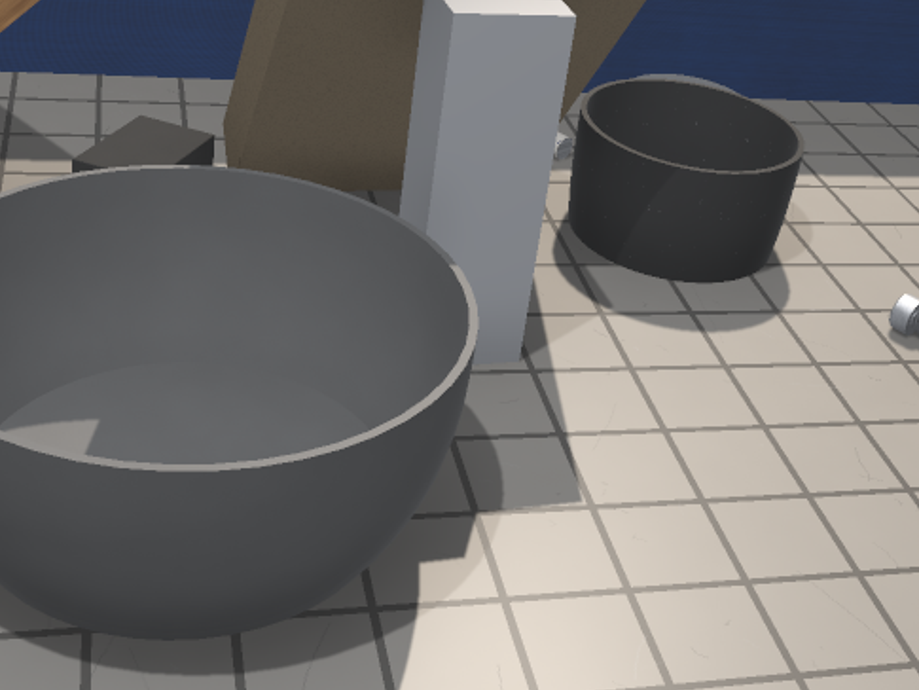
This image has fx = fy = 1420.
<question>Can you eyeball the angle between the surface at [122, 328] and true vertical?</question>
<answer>approx. 23°</answer>
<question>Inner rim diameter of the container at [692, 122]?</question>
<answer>approx. 111 mm</answer>
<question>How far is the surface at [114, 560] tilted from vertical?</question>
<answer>approx. 9°</answer>
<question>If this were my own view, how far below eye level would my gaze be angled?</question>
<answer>approx. 33°</answer>
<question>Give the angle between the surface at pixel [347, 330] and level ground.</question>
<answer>approx. 73°</answer>
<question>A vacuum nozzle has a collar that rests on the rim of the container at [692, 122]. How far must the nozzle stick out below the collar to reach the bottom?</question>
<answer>approx. 61 mm</answer>
